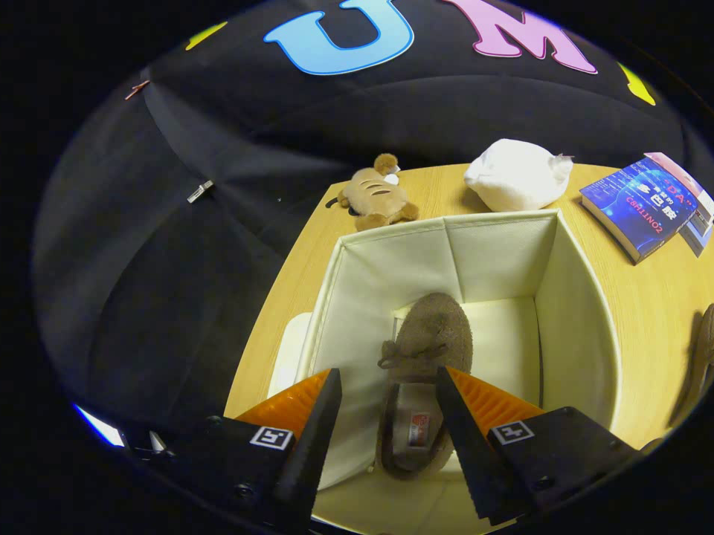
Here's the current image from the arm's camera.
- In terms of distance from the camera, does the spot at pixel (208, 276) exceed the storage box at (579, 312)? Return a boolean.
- true
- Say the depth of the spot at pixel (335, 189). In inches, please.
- 27.8 in, roughly.
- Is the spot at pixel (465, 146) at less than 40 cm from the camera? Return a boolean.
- false
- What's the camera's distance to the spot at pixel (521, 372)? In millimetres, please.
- Somewhere near 195 mm.
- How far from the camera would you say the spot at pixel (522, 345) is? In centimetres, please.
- Looks like 21.2 cm.
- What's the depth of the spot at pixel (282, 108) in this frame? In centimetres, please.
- Estimated at 53.4 cm.
